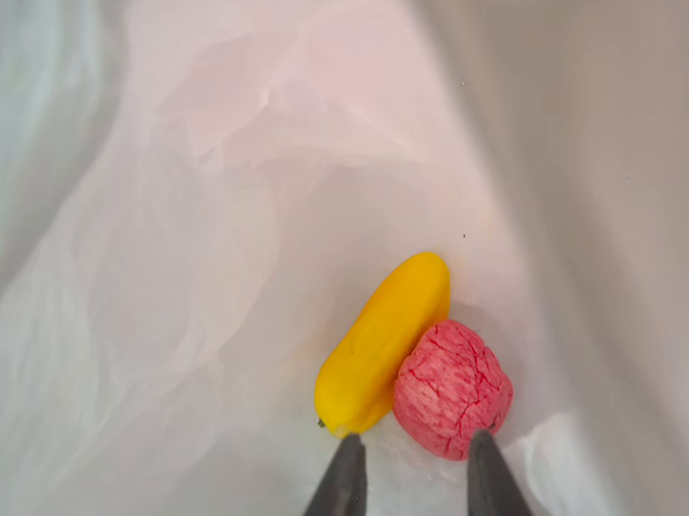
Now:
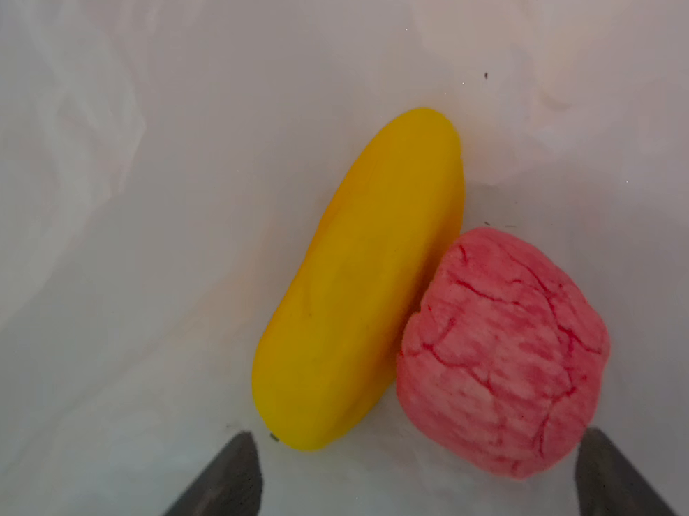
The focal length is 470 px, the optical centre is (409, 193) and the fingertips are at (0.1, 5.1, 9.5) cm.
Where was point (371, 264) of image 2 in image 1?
[392, 329]
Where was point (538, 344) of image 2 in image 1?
[464, 375]
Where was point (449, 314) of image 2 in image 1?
[423, 355]
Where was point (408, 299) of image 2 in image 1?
[406, 349]
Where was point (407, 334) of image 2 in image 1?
[402, 366]
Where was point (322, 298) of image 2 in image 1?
[367, 343]
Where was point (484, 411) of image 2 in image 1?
[433, 405]
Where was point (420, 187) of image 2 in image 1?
[420, 293]
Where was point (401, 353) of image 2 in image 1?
[398, 375]
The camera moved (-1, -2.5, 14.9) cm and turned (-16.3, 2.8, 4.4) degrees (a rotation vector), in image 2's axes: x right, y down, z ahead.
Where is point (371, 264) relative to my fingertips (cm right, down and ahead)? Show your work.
Same point in image 1: (392, 329)
Lens distortion: small, but non-square pixels can throw off triangulation
Depth by eye ≈ 15.9 cm
Right of the camera = (x − centre x) × depth ÷ focal length = (371 − 409) × 15.9 ÷ 470 = -1.3 cm
Down from the camera = (y − centre y) × depth ÷ focal length = (264 − 193) × 15.9 ÷ 470 = 2.4 cm
Offset = (right, down, depth) − fingertips = (-1.3, 2.4, 15.9) − (0.1, 5.1, 9.5) = (-1.4, -2.7, 6.4) cm
Is that point where the fingertips would close? no
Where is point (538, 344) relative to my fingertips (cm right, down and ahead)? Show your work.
Same point in image 1: (464, 375)
Lens distortion: small, but non-square pixels can throw off triangulation
Depth by eye ≈ 13.3 cm
Right of the camera ≈ 3.7 cm
Down from the camera ≈ 4.0 cm
Offset = (right, down, depth) − fingertips = (3.7, 4.0, 13.3) − (0.1, 5.1, 9.5) = (3.6, -1.1, 3.8) cm
Is that point where the fingertips would close? no
